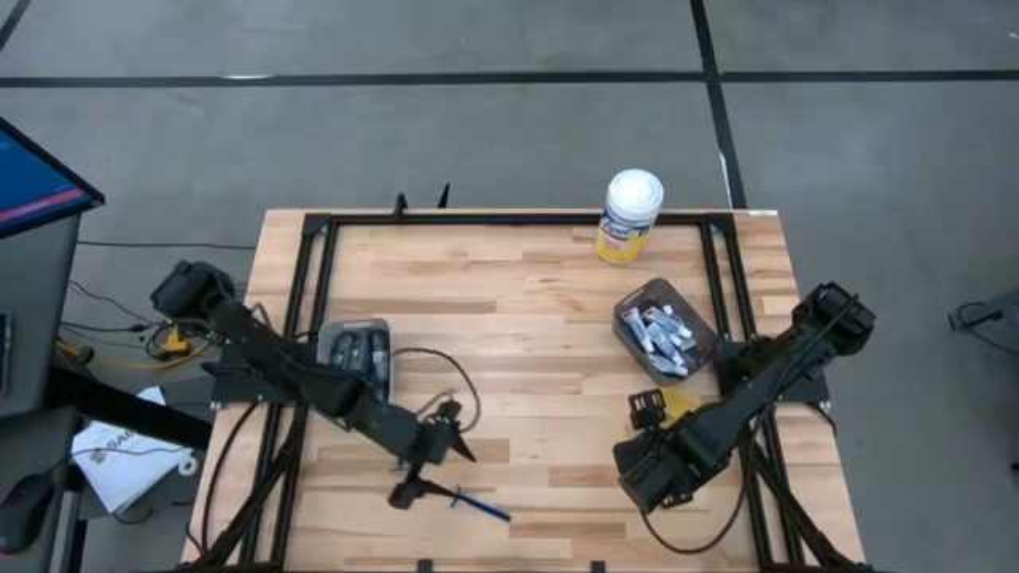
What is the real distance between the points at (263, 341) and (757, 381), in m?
0.643
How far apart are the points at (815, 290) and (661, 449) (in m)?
0.292
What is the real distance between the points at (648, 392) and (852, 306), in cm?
31.2
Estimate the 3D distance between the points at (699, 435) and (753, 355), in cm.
32.0
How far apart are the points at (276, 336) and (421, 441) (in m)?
0.252
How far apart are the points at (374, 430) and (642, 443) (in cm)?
39.6
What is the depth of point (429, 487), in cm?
76.2
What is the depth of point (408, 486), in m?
0.744
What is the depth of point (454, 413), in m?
0.813
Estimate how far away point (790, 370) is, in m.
0.617
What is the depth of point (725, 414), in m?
0.632
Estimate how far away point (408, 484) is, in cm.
74.6
